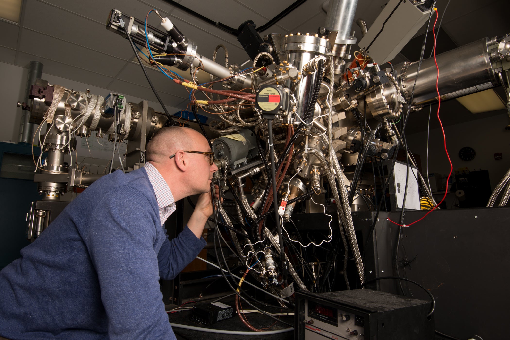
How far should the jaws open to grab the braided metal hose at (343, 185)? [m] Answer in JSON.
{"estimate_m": 0.02}
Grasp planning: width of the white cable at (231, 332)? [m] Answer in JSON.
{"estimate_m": 0.01}
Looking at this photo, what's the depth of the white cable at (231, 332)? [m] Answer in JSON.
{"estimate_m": 1.20}
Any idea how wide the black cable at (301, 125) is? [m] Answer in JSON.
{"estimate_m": 0.02}
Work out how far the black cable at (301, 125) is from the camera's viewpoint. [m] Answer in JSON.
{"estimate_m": 1.24}
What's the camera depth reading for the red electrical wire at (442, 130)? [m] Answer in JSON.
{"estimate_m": 1.32}
